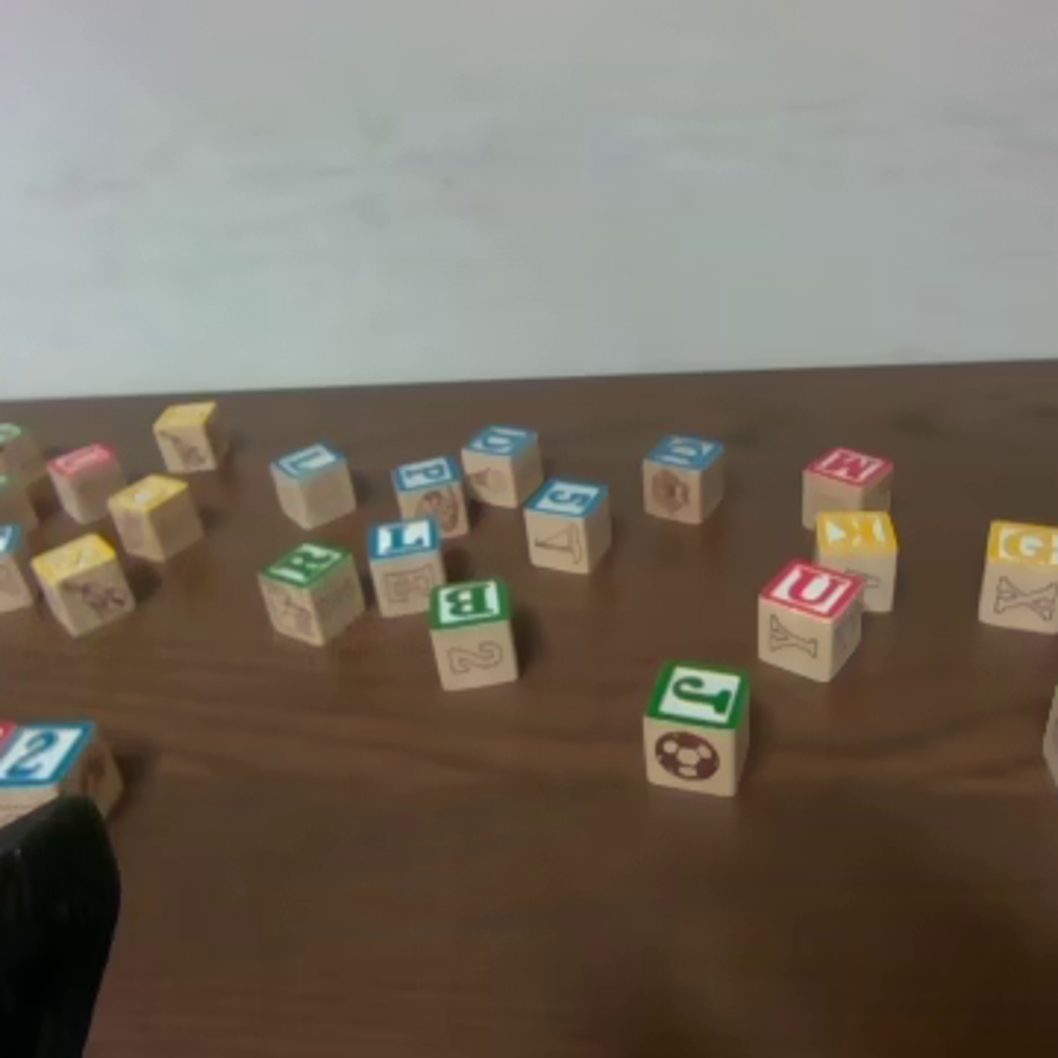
Question: When passing the yellow block @ (x=1027, y=545) over to the wooden block @ (x=697, y=700), does the object travel leftward in the photo?
(1) no (2) yes
Answer: 2

Question: Of the wooden block @ (x=697, y=700) or the yellow block @ (x=1027, y=545), which would a right-moving sweep hit last?
(1) the yellow block (2) the wooden block
Answer: 1

